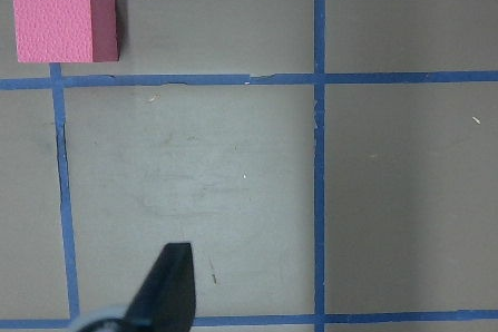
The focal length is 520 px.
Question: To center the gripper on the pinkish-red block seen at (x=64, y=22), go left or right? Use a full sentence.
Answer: In this image, the pinkish-red block seen at (x=64, y=22) sits on the gripper's left.

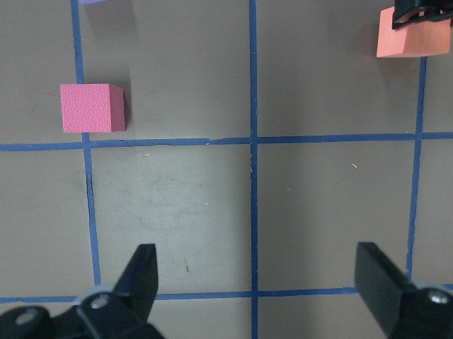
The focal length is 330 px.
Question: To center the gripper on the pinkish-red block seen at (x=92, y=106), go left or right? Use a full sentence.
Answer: In this image, the pinkish-red block seen at (x=92, y=106) sits on the gripper's left.

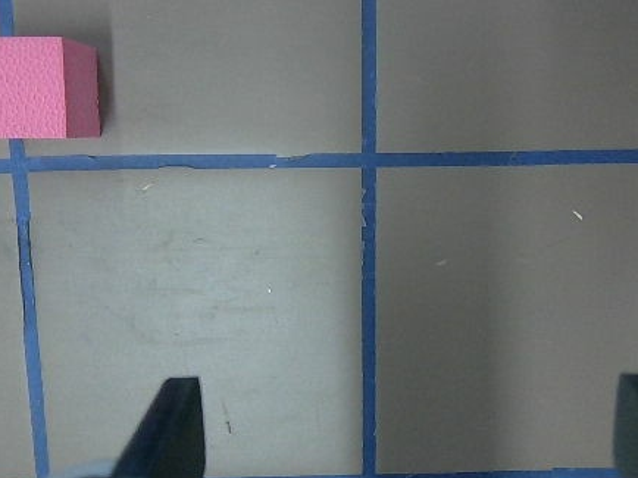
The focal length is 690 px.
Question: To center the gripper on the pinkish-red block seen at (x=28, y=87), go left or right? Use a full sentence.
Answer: In this image, the pinkish-red block seen at (x=28, y=87) sits on the gripper's left.

